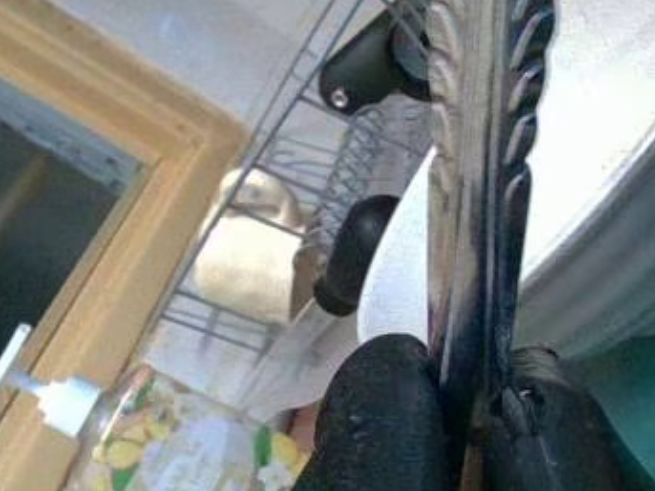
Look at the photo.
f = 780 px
The distance from the camera to the surface at (x=543, y=375) is 0.083 m.
Along the camera's viewing axis, the surface at (x=212, y=358) is 0.595 m out.
Going straight from the surface at (x=539, y=64) to the surface at (x=212, y=358) covers 0.528 m.
The depth of the surface at (x=163, y=2) is 0.808 m.
The z-distance from the camera to the surface at (x=539, y=64) is 0.091 m.
Measured from the camera, the surface at (x=253, y=302) is 0.533 m away.
The distance from the camera to the surface at (x=165, y=119) is 0.758 m.
